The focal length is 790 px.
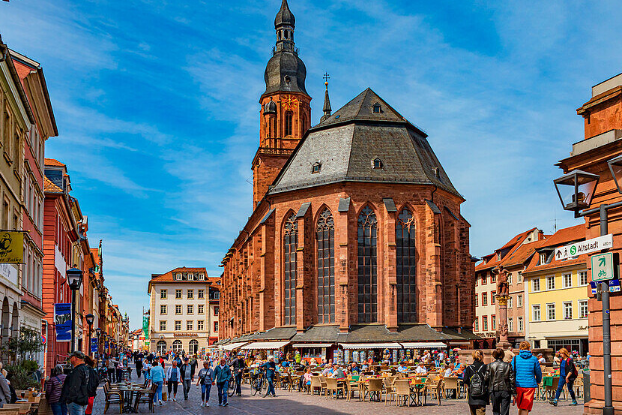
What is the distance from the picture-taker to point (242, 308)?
75.0m

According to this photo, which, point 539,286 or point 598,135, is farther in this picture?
point 539,286

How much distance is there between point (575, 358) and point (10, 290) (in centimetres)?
3225

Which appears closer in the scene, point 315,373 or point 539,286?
point 315,373

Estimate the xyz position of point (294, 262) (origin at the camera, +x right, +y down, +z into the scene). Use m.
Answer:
(-1.23, 4.05, 58.87)

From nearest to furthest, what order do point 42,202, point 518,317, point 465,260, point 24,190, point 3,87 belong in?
point 3,87, point 24,190, point 42,202, point 465,260, point 518,317

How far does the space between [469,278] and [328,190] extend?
1261cm

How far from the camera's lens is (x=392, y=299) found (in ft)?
178

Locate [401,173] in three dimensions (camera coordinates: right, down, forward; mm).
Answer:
(6577, -2454, 57466)

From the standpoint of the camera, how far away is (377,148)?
195 feet

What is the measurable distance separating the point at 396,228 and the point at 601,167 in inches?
1599

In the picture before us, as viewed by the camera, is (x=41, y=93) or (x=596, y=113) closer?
(x=596, y=113)

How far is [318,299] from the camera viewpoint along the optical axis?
5679cm

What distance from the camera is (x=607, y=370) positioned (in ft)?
32.4

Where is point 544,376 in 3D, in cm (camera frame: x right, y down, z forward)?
(764, 552, 2571)

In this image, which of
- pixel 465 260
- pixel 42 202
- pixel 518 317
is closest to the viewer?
pixel 42 202

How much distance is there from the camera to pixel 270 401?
28.4 meters

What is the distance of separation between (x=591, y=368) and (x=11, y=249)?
521 inches

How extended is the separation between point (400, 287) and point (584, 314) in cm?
1672

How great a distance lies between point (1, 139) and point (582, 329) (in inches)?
1940

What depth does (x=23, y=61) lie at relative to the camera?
3138cm

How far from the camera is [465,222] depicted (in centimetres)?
5954

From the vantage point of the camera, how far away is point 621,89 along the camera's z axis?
1513 centimetres
